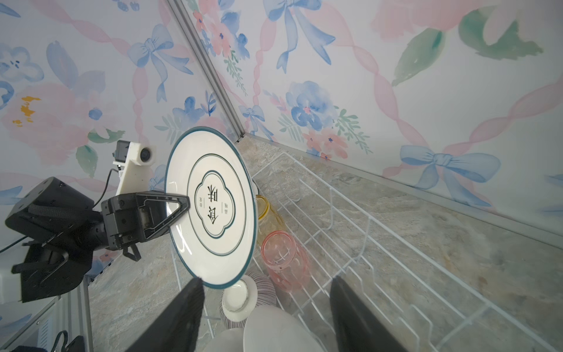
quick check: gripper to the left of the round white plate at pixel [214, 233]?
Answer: Nope
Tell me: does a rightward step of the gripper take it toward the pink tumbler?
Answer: Yep
